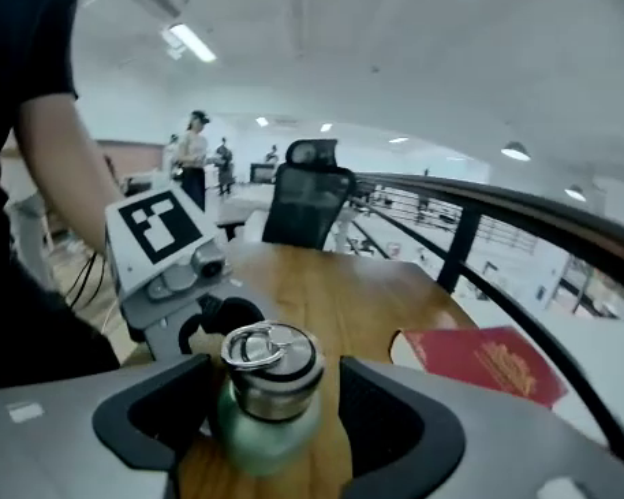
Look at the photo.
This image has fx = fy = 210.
Can you see whether the point at (402, 341) or the lid at (269, 361) is farther from the camera? -> point at (402, 341)
Give me the depth of the point at (161, 193). I need it in centimeters. Number only. -> 14
Report the depth value at the point at (256, 213). I need it in centimeters. Number only. -> 133
Compare the point at (332, 155) with the point at (348, 222): which one is closer to the camera? -> point at (332, 155)
What's the distance to the point at (395, 336) from the camera position, in centimeters? Number only. -> 27
Length of the straight line joining the point at (332, 155) and the point at (402, 341), in centimeters? Number only. -> 98
From this vantage point, how far off is the point at (335, 347), in centimeters? Number only. -> 28
